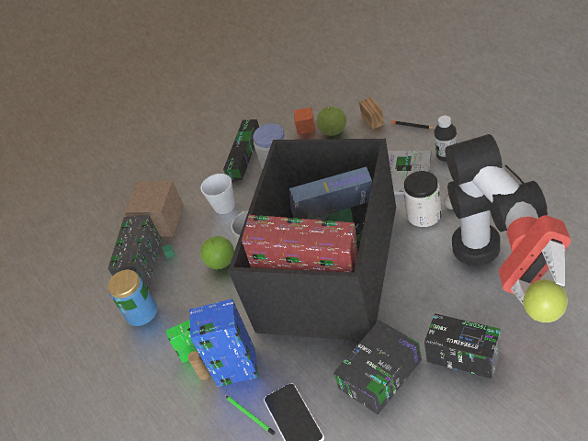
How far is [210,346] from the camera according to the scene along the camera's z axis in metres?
1.40

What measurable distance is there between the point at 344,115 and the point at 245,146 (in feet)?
0.91

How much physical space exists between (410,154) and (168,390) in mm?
823

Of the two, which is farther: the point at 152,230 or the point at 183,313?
the point at 152,230

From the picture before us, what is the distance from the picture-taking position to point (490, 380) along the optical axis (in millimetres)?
1383

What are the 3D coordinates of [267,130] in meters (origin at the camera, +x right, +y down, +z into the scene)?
(-0.067, -0.230, 1.857)

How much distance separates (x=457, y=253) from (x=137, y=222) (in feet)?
2.49

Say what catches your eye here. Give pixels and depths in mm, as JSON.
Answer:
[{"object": "jar", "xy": [132, 298], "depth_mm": 1578}, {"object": "phone", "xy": [292, 415], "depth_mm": 1410}]

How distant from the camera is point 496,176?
1.37 meters

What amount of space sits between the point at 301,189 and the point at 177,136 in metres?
0.72

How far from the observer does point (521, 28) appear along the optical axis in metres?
2.10

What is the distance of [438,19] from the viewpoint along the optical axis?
222.2 centimetres

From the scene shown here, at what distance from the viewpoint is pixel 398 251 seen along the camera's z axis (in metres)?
1.64

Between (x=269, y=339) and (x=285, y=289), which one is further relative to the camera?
(x=269, y=339)

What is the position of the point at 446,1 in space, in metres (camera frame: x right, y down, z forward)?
(0.480, -0.691, 2.281)

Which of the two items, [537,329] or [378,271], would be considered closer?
[537,329]

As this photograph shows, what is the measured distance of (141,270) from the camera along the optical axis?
66.36 inches

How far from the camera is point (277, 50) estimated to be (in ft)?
7.52
